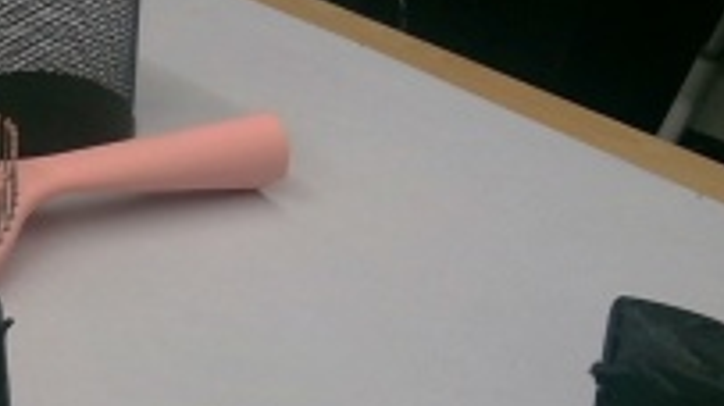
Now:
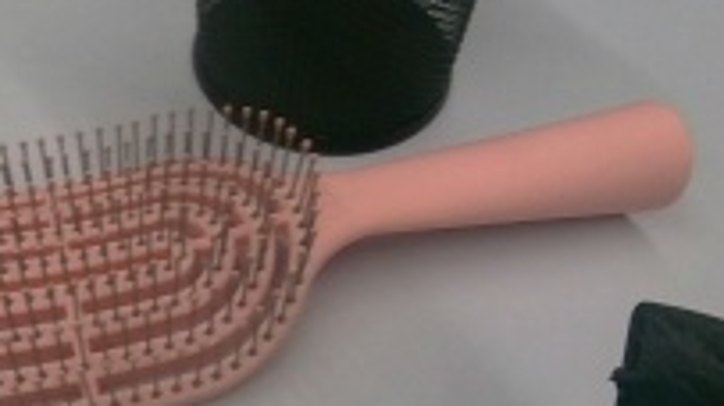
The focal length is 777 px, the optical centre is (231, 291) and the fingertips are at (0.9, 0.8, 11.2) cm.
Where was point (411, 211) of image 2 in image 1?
[94, 176]
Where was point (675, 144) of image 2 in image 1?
[277, 134]
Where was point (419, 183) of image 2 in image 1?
[100, 159]
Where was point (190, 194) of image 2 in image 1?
out of view
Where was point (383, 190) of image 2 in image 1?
[73, 163]
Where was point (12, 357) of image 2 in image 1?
out of view
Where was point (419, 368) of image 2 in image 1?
[110, 278]
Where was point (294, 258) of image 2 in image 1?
[8, 207]
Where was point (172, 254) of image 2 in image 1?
out of view
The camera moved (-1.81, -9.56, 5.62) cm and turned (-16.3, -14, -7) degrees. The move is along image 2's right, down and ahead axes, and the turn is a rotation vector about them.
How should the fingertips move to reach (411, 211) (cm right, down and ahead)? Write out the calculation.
Same point in image 1: (94, 176)
Lens distortion: small
Without the rotation = (94, 176) rotated by (16.3, 14, 7) degrees = (313, -70)
Shift in y = -70 - 211 = -281 px
Pixels from centre = -70 - 291 = -361 px
Depth = (focal length * move down - pixels from centre * move ahead) / shift = (777 * (-9.56) - (-361) * 5.62) / (-281) = (-7428.12 - (-2028.82)) / (-281) = -5399.3 / (-281) = 19.2 cm
Right of the camera = (x - centre x) * depth / focal length = (411 - 231) * 19.2 / 777 = 4.4 cm
Down from the camera = (y - centre y) * depth / focal length = (211 - 291) * 19.2 / 777 = -2.0 cm
From the fingertips = (right, down, depth) - fingertips = (4.4, -2.0, 19.2) - (0.9, 0.8, 11.2) = (3.5, -2.8, 8.0) cm
If I closed now, would that point be between the fingertips? no
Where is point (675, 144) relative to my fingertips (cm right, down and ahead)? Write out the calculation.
Same point in image 1: (277, 134)
Lens distortion: small
Without the rotation = (277, 134) rotated by (16.3, 14, 7) degrees = (529, -113)
Shift in y = -113 - 144 = -257 px
Pixels from centre = -113 - 291 = -404 px
Depth = (focal length * move down - pixels from centre * move ahead) / shift = (777 * (-9.56) - (-404) * 5.62) / (-257) = (-7428.12 - (-2270.48)) / (-257) = -5157.64 / (-257) = 20.1 cm
Right of the camera = (x - centre x) * depth / focal length = (675 - 231) * 20.1 / 777 = 11.5 cm
Down from the camera = (y - centre y) * depth / focal length = (144 - 291) * 20.1 / 777 = -3.8 cm
From the fingertips = (right, down, depth) - fingertips = (11.5, -3.8, 20.1) - (0.9, 0.8, 11.2) = (10.6, -4.6, 8.9) cm
If I closed now, would that point be between the fingertips? no
